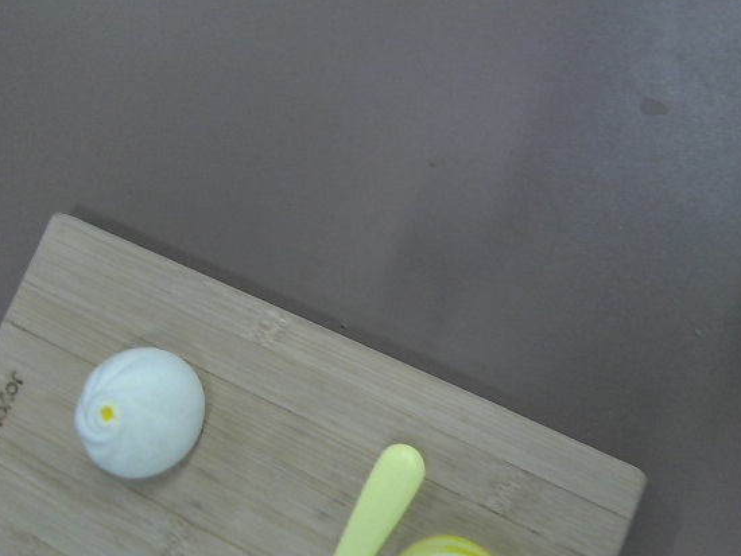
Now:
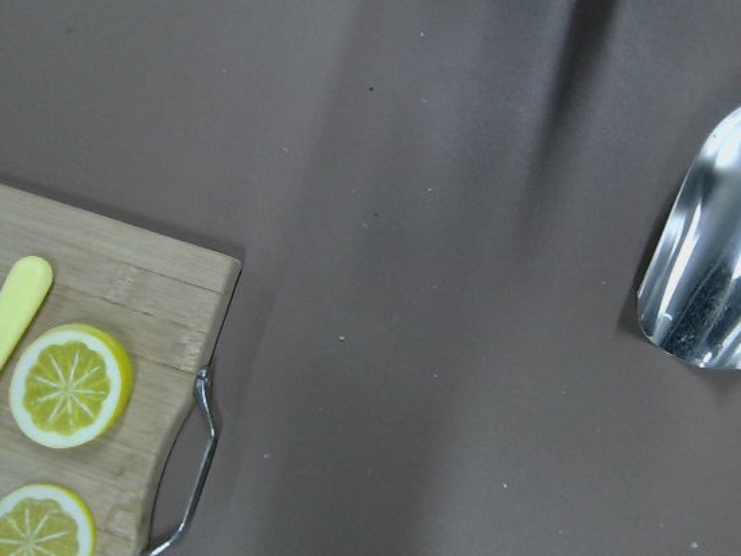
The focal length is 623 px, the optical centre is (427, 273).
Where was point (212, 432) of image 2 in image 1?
out of view
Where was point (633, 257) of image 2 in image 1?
out of view
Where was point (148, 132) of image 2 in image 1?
[527, 294]
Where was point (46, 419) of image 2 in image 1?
out of view
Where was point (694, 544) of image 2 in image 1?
out of view
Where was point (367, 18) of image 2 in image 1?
out of view
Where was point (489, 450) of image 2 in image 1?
out of view
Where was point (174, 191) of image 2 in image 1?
[556, 370]
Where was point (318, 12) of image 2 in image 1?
out of view
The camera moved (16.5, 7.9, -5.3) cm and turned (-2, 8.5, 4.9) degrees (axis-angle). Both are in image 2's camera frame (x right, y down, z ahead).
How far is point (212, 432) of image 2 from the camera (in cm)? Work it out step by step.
In image 1: out of view, so can't triangulate
Depth ≈ 34.0 cm
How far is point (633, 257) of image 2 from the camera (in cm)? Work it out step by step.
In image 1: out of view, so can't triangulate
Depth ≈ 34.6 cm
